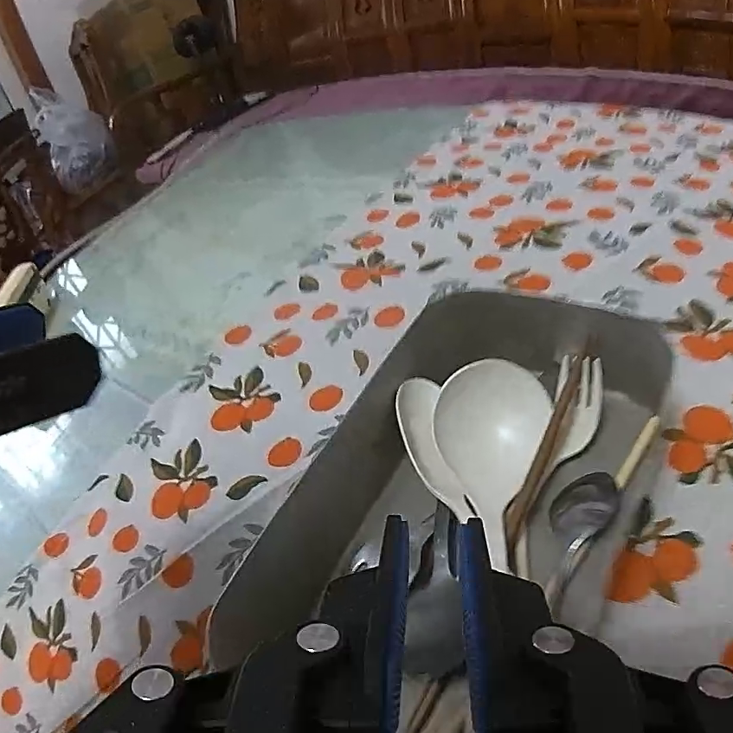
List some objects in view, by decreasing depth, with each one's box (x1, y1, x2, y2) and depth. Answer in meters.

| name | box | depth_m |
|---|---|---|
| carved wooden chair | [108, 53, 235, 170] | 1.400 |
| clear plastic bag | [30, 89, 115, 195] | 1.364 |
| white plastic spoon | [395, 377, 469, 522] | 0.249 |
| white fork | [513, 356, 603, 579] | 0.244 |
| gray rectangular tray | [209, 291, 672, 670] | 0.243 |
| white plastic spoon | [433, 359, 553, 571] | 0.237 |
| metal spoon | [545, 472, 621, 614] | 0.225 |
| wooden chopstick | [504, 349, 588, 556] | 0.215 |

